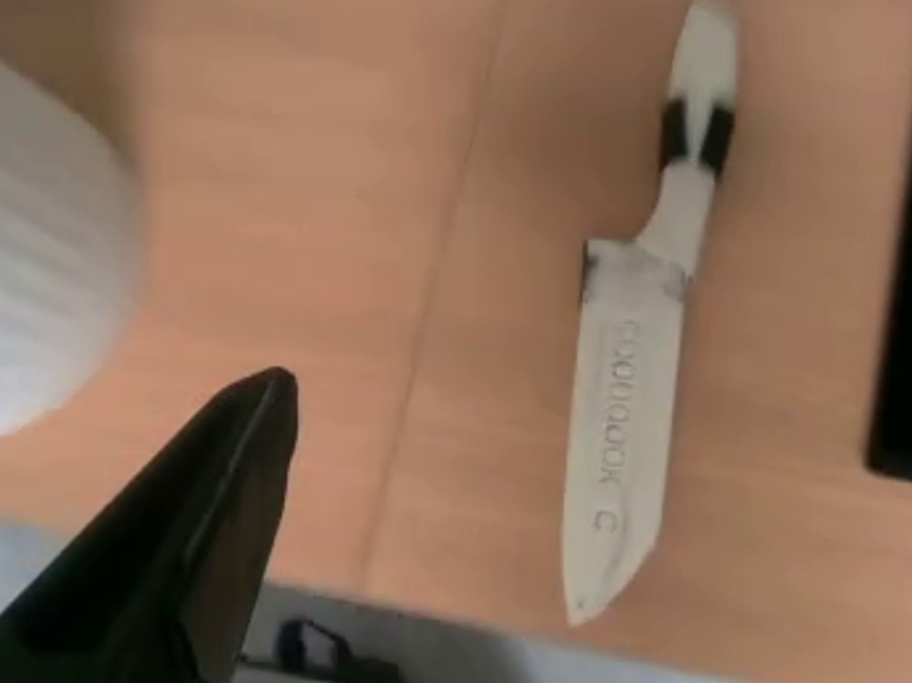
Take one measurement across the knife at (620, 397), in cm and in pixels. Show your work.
True size ≈ 29.1 cm
Endpoints: (579, 624), (691, 7)
Size in the image = √((691 − 579)² + (624 − 7)²) = 627 px
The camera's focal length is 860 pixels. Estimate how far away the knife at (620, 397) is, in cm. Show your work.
Distance from the camera = focal length × true size ÷ size in the image = 860 × 29.1 ÷ 627 = 39.9 cm
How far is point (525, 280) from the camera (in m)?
0.387
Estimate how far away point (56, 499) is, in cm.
37.9
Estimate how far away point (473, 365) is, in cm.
38.0
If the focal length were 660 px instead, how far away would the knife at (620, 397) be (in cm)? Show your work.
Distance from the camera = focal length × true size ÷ size in the image = 660 × 29.1 ÷ 627 = 30.6 cm
